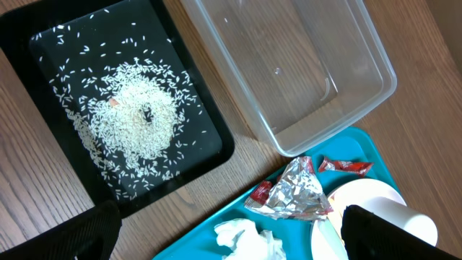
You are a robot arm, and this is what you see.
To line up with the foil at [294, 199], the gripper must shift right.
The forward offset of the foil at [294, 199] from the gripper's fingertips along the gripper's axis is 18 cm.
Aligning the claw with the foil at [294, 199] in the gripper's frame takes 9 cm right and 16 cm down.
